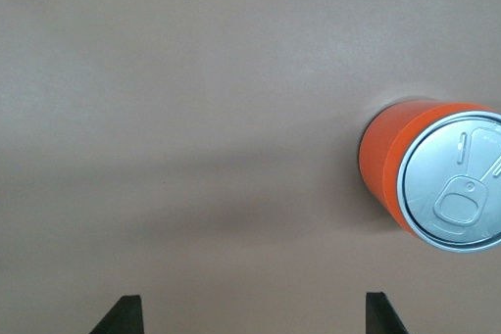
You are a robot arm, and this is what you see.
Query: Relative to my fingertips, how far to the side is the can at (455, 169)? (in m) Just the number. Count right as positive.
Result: 0.212
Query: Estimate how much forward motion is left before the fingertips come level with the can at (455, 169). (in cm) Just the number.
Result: 26.7
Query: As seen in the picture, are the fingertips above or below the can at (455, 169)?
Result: below
